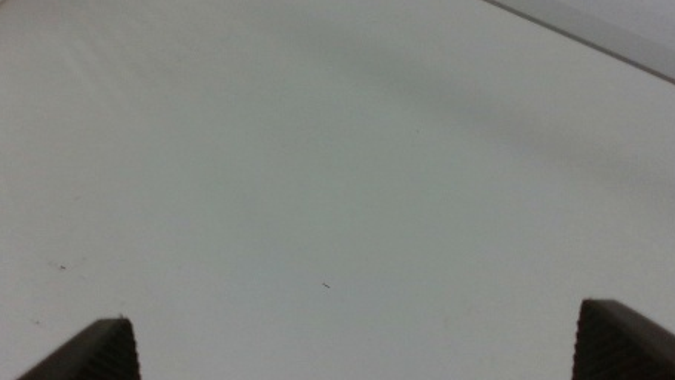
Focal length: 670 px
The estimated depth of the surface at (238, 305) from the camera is 47.0 cm.
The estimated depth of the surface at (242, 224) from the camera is 50.0 cm.
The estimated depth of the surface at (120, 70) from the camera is 56.6 cm.
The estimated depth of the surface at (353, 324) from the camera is 46.4 cm.
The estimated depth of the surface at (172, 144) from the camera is 53.2 cm.
